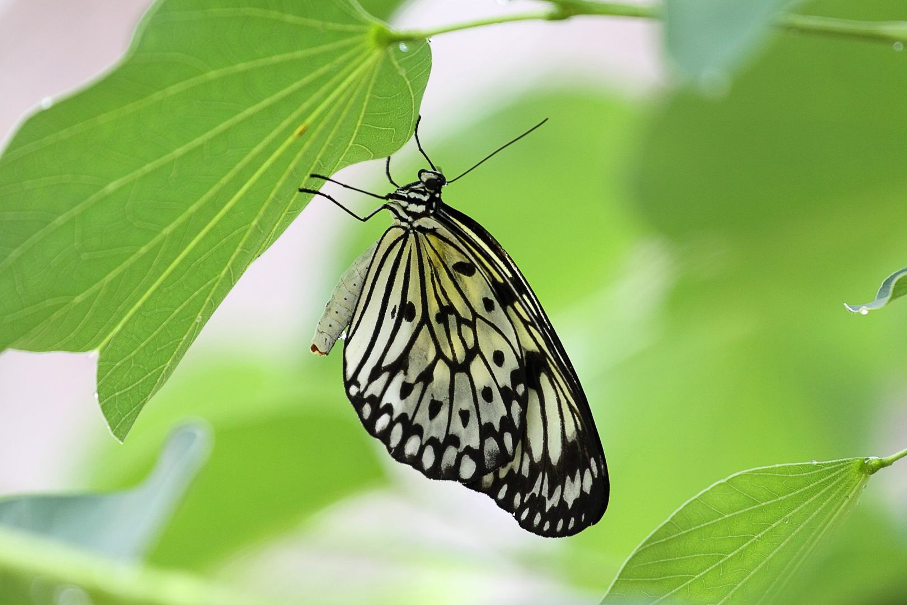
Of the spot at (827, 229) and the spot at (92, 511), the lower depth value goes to the spot at (92, 511).
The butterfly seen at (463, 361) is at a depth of 23.0 cm.
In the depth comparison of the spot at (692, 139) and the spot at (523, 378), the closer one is the spot at (523, 378).
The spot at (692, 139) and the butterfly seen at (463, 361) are 10.5 cm apart.
